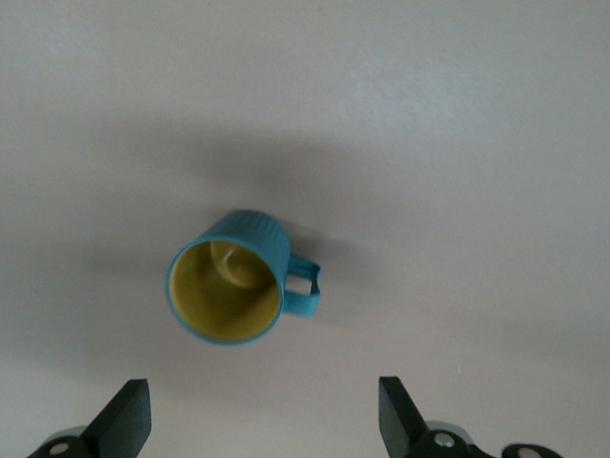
**Question:** Estimate how much forward motion is left before the fingertips draw even with the cup @ (229, 296). Measure in centimetres. Tell me briefly.
**Answer:** 18.1 cm or so.

**Question:** The cup @ (229, 296) — left of the gripper or not?
**Answer:** yes

